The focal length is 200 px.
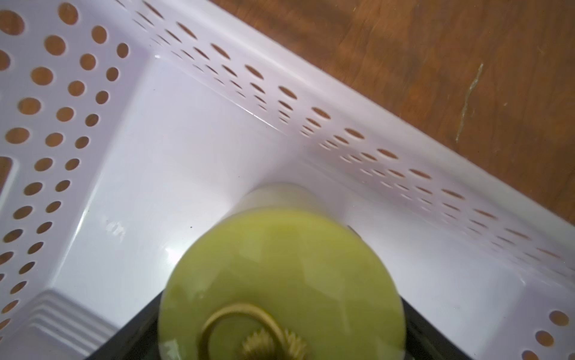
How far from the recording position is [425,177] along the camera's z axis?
8.0 cm

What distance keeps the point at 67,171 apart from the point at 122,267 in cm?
7.5

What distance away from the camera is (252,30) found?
6.8 centimetres

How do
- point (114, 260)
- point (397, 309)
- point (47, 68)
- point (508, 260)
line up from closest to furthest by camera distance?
point (397, 309)
point (47, 68)
point (508, 260)
point (114, 260)

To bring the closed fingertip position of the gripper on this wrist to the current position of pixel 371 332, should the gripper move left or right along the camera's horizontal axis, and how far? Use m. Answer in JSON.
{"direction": "right", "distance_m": 0.026}

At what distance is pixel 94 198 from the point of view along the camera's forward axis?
151mm

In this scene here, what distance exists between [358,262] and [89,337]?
0.730 ft

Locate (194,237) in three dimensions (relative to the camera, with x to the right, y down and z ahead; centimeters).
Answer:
(-6.3, 4.2, 15.1)

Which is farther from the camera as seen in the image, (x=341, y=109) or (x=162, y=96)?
(x=162, y=96)

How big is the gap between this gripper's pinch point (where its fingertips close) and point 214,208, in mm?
78

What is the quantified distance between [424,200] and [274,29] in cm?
13.9

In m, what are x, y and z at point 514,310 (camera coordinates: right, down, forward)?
(0.168, 0.088, 0.144)

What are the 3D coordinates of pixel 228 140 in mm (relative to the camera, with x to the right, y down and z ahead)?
(-36, -24, 144)

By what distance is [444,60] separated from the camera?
139 millimetres

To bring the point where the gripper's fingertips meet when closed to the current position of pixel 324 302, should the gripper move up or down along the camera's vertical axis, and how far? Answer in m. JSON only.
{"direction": "up", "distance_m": 0.018}

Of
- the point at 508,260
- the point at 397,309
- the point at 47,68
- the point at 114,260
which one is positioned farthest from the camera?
the point at 114,260

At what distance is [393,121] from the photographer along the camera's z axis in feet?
0.23

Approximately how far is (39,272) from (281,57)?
0.21 m

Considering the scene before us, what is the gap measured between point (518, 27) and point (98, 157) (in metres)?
0.30

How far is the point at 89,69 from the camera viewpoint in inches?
4.36

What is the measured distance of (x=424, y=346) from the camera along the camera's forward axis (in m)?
0.06

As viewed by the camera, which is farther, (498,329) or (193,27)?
(498,329)

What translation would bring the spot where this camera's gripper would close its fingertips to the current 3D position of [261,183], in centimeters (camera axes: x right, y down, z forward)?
(-1.3, -4.7, 5.1)

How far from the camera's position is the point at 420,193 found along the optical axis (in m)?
0.10

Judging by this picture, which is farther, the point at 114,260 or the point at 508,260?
the point at 114,260

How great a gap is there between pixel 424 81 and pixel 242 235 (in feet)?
0.52

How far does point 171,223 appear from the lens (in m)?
0.15
